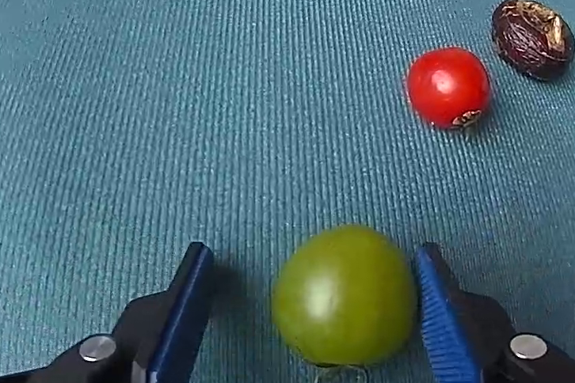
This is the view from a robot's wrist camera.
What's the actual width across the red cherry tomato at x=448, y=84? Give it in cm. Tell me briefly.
Around 2.9cm across.

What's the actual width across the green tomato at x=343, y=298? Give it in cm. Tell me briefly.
Around 3.4cm across.

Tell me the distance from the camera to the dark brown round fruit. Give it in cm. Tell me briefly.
The depth is 18.5cm.

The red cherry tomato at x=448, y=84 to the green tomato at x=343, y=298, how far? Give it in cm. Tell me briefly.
roughly 8.6cm

